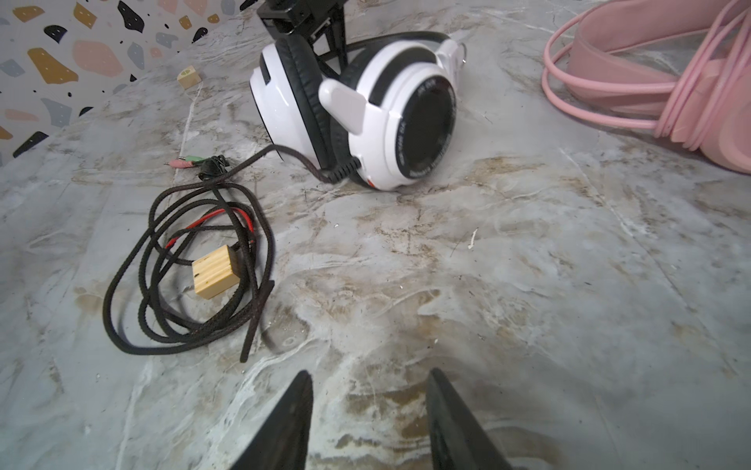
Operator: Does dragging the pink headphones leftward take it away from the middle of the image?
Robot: no
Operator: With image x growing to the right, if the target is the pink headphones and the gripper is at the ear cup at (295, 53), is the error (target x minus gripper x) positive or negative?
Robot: positive
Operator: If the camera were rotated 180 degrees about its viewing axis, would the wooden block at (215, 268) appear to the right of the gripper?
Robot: yes
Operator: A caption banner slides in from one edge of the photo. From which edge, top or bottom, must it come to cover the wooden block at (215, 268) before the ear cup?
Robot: bottom
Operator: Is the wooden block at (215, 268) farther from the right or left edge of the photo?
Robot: right
